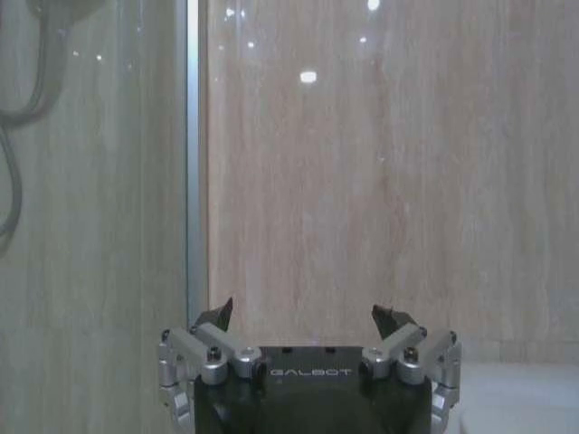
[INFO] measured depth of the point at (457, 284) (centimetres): 50
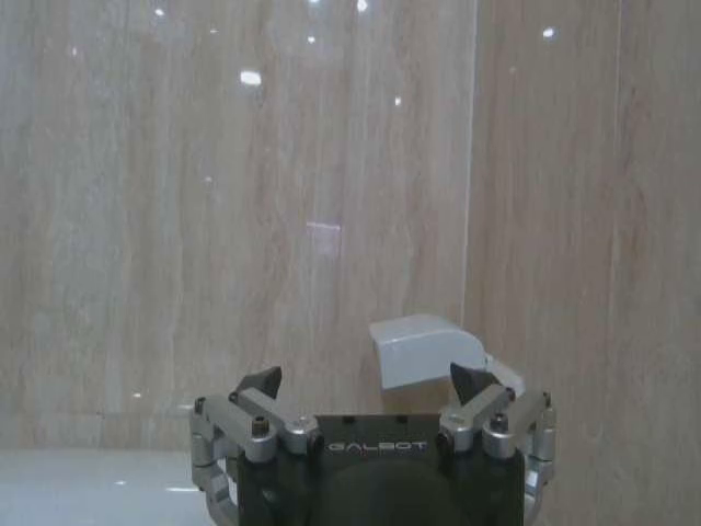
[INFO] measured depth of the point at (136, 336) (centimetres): 39
